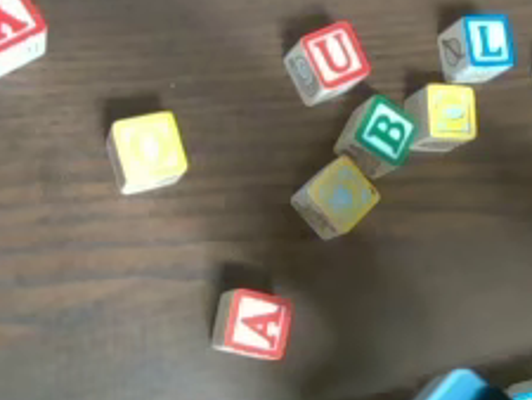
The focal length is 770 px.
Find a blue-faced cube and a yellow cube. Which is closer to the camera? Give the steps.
Blue-faced cube: at (476, 50), depth: about 43.6 cm
Yellow cube: at (145, 150), depth: about 36.2 cm
Depths: 36.2 < 43.6
Answer: yellow cube
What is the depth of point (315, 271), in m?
0.423
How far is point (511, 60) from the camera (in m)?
0.445
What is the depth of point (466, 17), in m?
0.435
